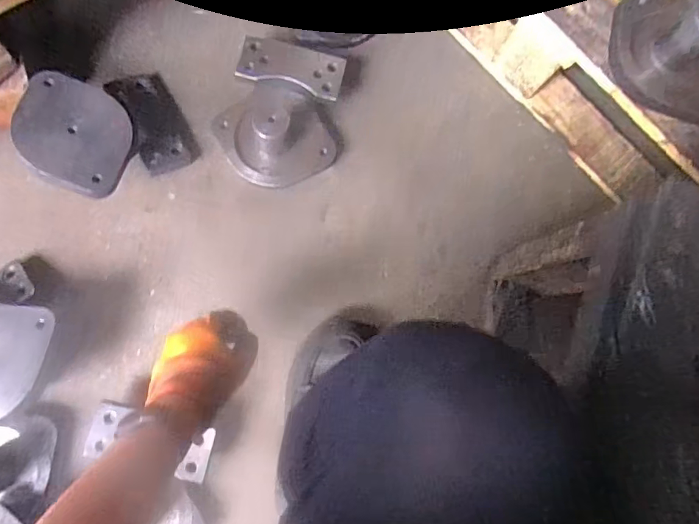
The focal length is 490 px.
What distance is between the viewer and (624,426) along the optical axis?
384 mm

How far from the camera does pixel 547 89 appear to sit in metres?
0.742

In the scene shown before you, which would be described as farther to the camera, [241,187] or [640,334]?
[241,187]

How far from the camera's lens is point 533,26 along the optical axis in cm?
65.0

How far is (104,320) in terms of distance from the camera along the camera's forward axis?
616 mm

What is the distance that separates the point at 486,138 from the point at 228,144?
0.375 meters

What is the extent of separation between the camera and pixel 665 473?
37.9cm

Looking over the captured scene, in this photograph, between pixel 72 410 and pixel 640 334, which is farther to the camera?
pixel 72 410

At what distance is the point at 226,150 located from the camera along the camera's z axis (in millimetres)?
670

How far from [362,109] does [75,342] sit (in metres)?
0.498

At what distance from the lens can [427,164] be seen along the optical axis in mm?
705

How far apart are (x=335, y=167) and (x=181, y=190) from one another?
0.715 feet

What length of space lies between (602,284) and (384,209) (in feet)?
1.094

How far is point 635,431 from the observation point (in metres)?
0.384

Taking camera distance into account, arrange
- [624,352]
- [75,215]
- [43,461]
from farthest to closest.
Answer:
[75,215] → [43,461] → [624,352]

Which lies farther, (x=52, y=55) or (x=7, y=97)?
(x=52, y=55)

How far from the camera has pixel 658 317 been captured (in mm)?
383

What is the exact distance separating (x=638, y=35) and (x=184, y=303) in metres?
0.647

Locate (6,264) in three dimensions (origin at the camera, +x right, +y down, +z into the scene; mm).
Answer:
(-449, 3, 605)

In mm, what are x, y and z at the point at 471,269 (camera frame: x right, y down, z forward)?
(173, 10, 712)

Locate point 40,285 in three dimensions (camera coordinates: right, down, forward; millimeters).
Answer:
(-397, 30, 598)

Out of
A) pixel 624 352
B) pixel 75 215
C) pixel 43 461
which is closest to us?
pixel 624 352

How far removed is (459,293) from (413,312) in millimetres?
81
